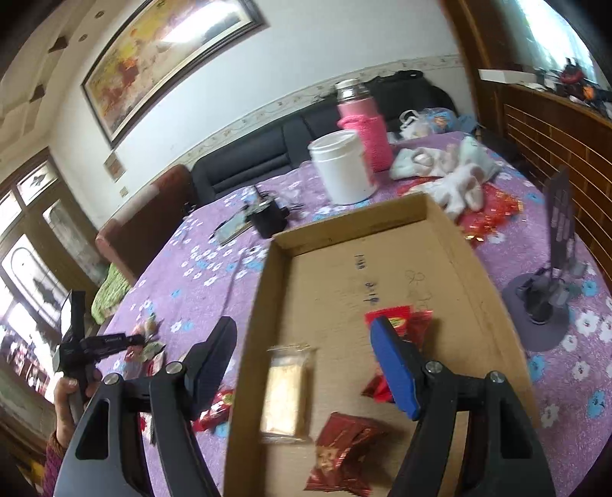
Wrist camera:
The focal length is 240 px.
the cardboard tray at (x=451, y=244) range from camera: 8 inches
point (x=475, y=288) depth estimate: 6 inches
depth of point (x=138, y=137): 63 inches
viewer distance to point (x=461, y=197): 10 inches
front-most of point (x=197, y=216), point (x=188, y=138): point (x=197, y=216)
